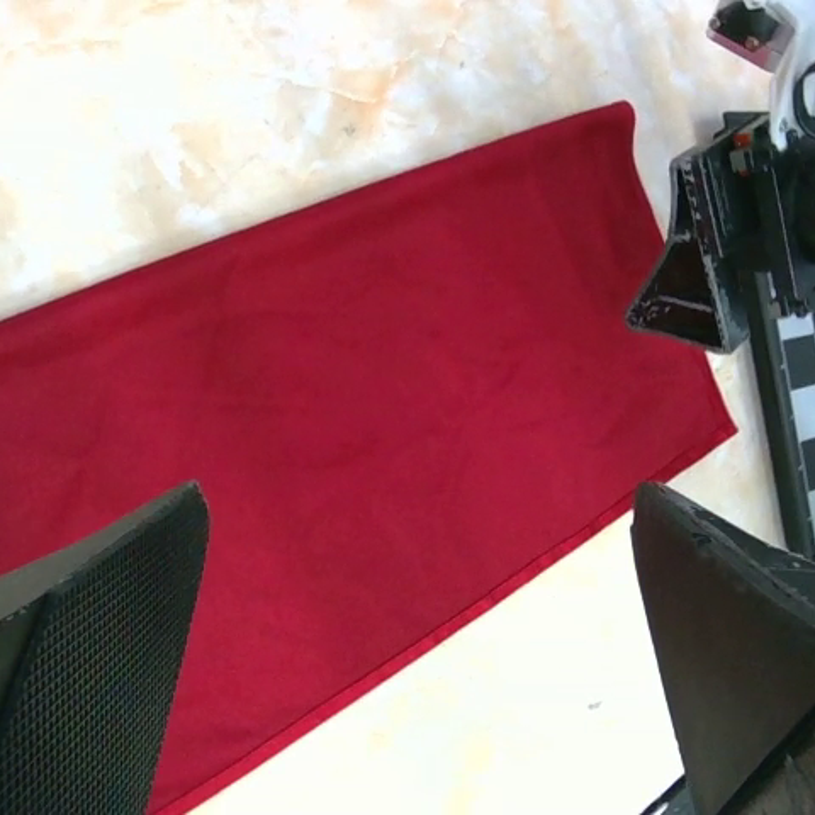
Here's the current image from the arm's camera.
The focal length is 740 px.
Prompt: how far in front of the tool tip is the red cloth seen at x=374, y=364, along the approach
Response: 7.3 inches

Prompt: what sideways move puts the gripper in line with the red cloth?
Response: left: 1.0 inches

